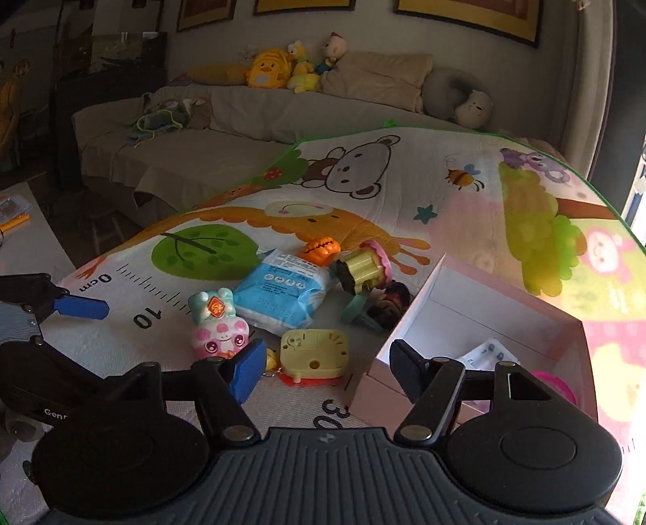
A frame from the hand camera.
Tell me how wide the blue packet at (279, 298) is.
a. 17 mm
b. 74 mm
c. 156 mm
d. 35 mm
b

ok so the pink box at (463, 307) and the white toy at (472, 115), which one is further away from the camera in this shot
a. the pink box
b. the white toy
b

